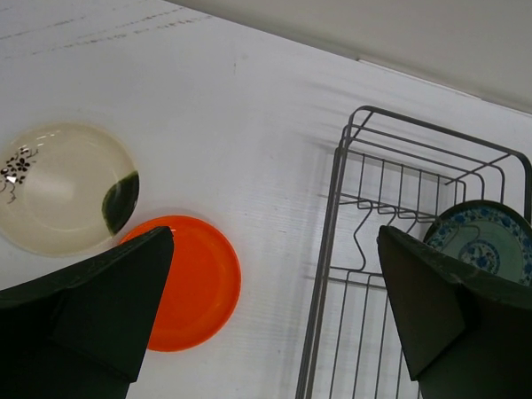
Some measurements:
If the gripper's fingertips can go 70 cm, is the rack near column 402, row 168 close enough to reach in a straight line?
yes
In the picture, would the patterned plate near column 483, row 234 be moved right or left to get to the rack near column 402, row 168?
left
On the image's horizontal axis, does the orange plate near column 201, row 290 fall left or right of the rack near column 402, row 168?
left
